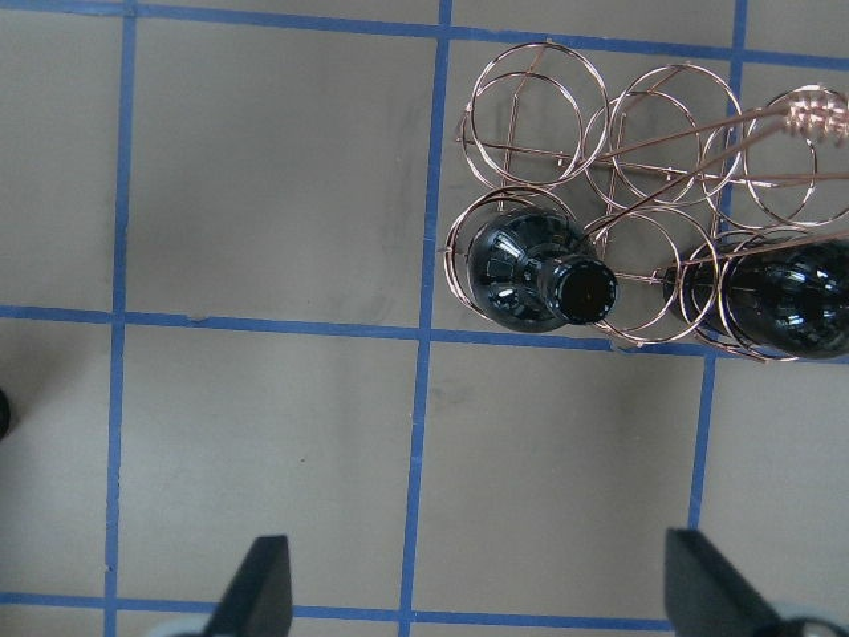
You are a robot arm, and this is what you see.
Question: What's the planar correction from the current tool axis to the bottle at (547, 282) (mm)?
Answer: right by 37 and up by 64

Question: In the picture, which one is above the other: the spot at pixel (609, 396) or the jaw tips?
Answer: the spot at pixel (609, 396)

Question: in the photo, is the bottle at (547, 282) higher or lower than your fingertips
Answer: higher

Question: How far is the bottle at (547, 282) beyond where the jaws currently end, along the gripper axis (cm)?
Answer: 10.3

